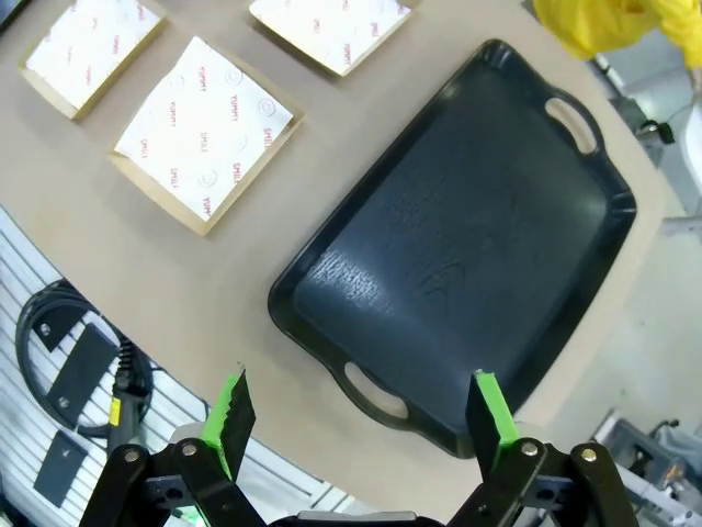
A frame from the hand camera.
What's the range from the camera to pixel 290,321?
35.3 centimetres
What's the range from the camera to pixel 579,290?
41.8 centimetres
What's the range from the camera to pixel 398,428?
36.3 centimetres
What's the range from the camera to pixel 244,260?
36.3 centimetres
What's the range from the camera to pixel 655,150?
103.7 centimetres
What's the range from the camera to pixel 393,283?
38.3 centimetres
